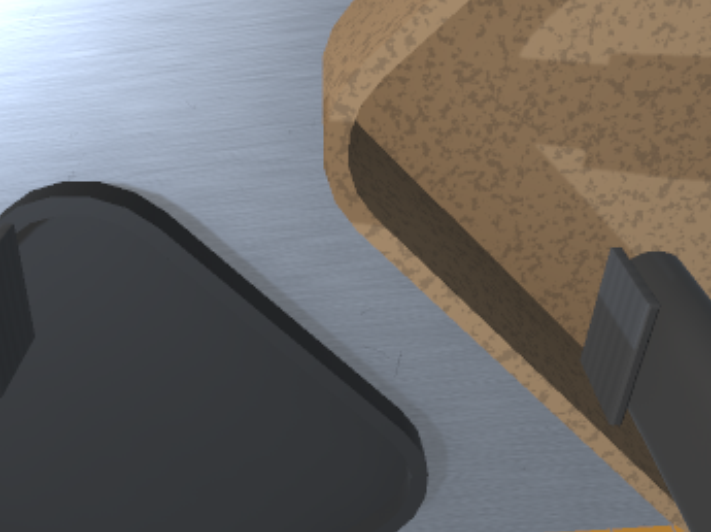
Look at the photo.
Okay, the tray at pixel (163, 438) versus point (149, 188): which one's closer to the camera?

Point (149, 188) is nearer the lens.

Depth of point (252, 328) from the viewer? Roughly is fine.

Close to 27 centimeters.

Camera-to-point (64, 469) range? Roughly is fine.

30 centimeters, roughly.

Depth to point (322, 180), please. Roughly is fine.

About 24 centimeters.

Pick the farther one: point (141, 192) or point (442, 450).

I'd go with point (442, 450).

